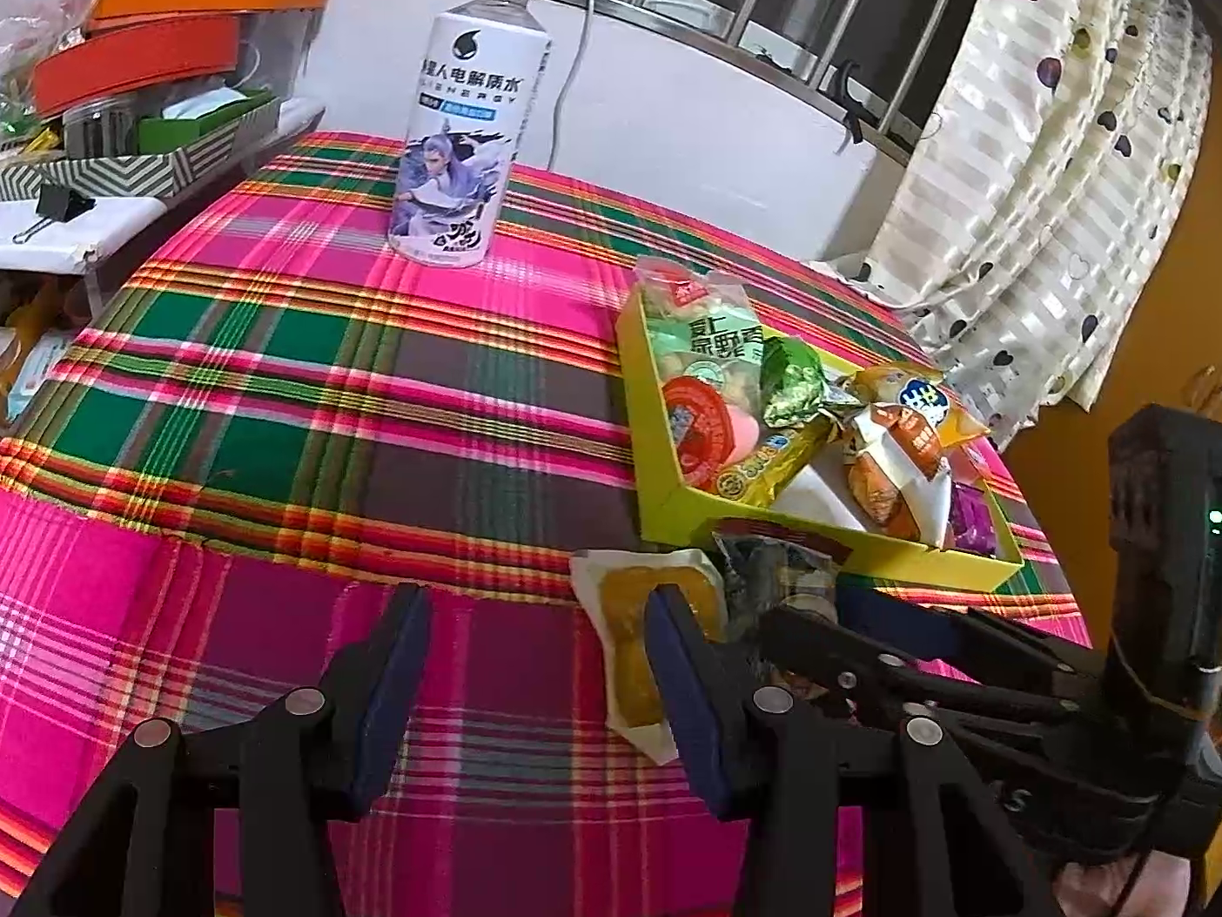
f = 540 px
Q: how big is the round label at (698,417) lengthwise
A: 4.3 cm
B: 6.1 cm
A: A
